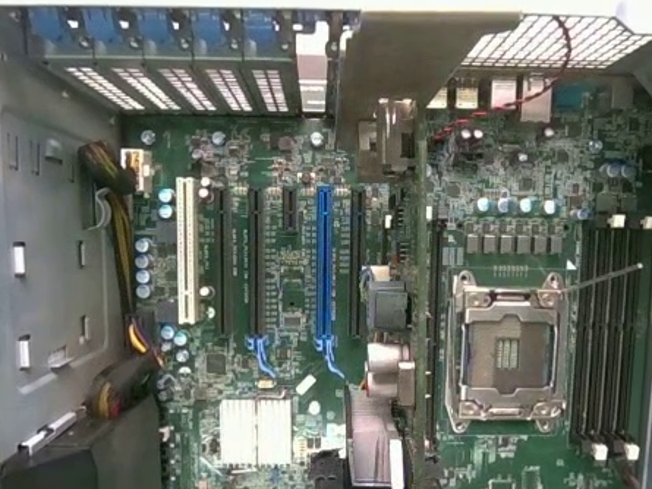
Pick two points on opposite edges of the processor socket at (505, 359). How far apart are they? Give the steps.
Real size ≈ 8.3 cm
Edges: (504, 419), (507, 288)
Size in the image = √((507 - 504)² + (419 - 288)²) = 131 px
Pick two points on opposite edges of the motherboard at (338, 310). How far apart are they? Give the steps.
Real size ≈ 31.1 cm
Edges: (147, 314), (645, 305)
Size in the image = √((645 - 147)² + (314 - 305)²) = 498 px
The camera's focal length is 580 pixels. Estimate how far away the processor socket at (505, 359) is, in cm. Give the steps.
Depth = focal length · real size / size in the image = 580 · 8.3 / 131 = 36.7 cm
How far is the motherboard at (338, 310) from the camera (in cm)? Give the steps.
Depth = focal length · real size / size in the image = 580 · 31.1 / 498 = 36.2 cm
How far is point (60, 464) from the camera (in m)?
0.236
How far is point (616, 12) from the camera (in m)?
0.198
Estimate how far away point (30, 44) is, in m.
0.232
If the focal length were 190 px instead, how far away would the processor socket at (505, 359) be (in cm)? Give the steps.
Depth = focal length · real size / size in the image = 190 · 8.3 / 131 = 12.0 cm
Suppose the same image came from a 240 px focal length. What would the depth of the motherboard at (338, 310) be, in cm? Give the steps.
Depth = focal length · real size / size in the image = 240 · 31.1 / 498 = 15.0 cm
